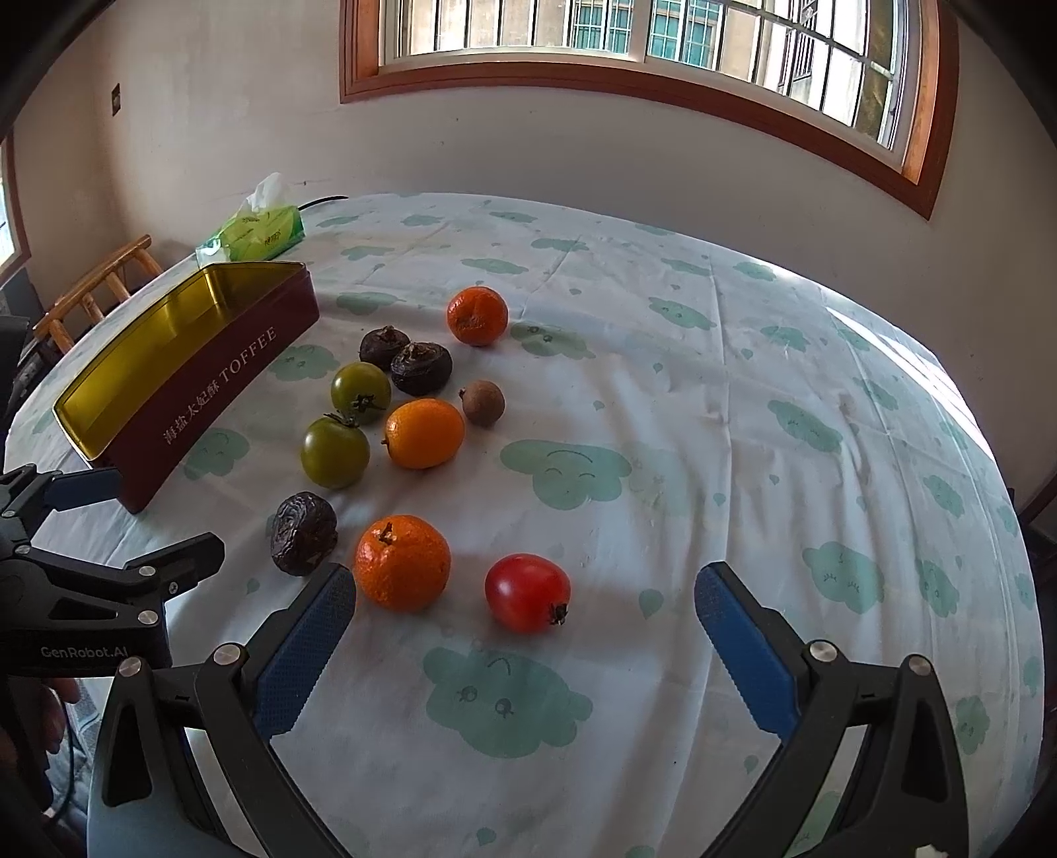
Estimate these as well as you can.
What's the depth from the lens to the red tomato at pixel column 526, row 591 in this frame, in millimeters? 146
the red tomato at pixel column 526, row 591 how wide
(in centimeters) 3.3
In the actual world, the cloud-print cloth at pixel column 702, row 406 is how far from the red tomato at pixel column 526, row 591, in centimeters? 18.3
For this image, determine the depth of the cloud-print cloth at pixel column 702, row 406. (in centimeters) 25.8
